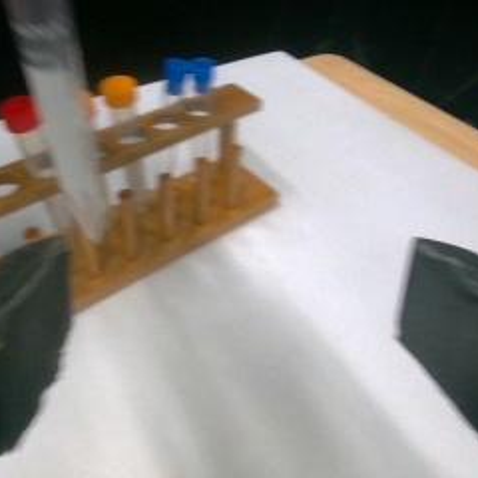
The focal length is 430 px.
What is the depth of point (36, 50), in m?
0.12
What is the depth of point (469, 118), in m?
1.44
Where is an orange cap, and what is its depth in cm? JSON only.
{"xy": [118, 86], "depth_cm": 25.7}
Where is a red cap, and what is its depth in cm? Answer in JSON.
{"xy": [14, 108], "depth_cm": 22.6}
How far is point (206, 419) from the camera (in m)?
0.24
